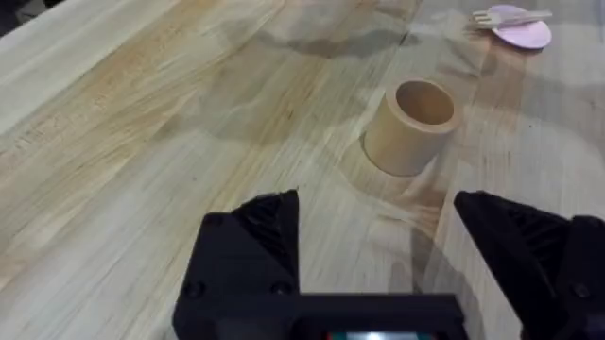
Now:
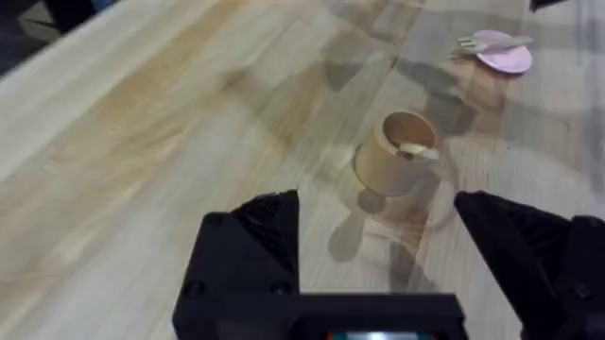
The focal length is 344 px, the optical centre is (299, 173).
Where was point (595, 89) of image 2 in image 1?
out of view
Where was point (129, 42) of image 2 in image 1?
[117, 15]
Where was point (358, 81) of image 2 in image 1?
[366, 56]
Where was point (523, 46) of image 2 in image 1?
[541, 21]
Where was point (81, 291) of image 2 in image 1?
[56, 278]
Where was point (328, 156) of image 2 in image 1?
[334, 133]
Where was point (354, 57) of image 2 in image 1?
[361, 31]
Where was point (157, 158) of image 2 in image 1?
[145, 134]
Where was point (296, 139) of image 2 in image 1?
[298, 115]
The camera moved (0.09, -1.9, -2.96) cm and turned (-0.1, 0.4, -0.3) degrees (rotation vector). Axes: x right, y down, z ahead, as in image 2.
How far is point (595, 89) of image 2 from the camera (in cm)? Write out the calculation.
Same point in image 1: out of view, so can't triangulate
Depth ≈ 44.3 cm
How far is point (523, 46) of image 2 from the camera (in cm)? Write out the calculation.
Same point in image 1: (541, 21)
Lens distortion: small
With the camera's turn undone = (541, 21) rotated by (0.1, -0.4, 0.3) degrees = (538, 22)
Shift in y = 22 - 46 = -24 px
Pixels from centre = 22 - 173 = -151 px
Depth = (focal length · move down - pixels from centre · move ahead) / shift = (344 · (-1.9) - (-151) · (-2.96)) / (-24) = (-653.6 - 446.96) / (-24) = -1100.56 / (-24) = 45.9 cm
